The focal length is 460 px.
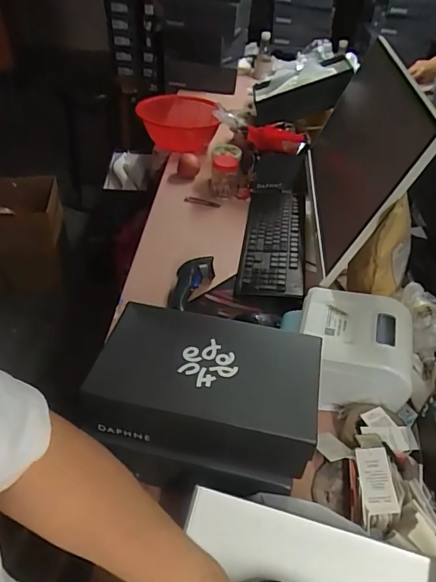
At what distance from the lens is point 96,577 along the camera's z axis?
0.56m

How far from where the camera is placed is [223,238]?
4.182ft

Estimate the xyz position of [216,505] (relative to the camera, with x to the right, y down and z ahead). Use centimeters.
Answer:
(-0.1, 26.4, 56.1)

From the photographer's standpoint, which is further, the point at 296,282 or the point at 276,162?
the point at 276,162

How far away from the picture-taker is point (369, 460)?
0.65 m

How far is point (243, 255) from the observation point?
3.395 ft

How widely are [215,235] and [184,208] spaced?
113 mm

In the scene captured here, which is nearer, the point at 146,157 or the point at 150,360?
the point at 150,360

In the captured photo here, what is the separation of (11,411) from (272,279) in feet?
2.30

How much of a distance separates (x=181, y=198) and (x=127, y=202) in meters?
0.44

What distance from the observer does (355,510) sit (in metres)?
0.61

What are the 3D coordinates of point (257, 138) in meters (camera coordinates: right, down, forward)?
(0.102, -0.389, 1.164)

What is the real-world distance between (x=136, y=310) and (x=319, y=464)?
36.6 centimetres

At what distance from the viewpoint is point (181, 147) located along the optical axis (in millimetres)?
1351

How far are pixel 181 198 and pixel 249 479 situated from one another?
82.6 cm

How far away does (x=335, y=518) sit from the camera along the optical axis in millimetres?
562

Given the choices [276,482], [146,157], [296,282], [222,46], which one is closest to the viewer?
[276,482]

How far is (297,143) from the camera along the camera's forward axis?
118.1cm

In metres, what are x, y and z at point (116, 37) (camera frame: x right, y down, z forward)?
(-0.542, -1.355, 2.437)

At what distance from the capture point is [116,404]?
0.56 meters

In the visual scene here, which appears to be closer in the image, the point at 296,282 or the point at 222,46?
the point at 296,282

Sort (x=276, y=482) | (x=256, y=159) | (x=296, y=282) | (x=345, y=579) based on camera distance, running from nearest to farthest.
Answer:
(x=345, y=579) → (x=276, y=482) → (x=296, y=282) → (x=256, y=159)

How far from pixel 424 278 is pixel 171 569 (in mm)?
856
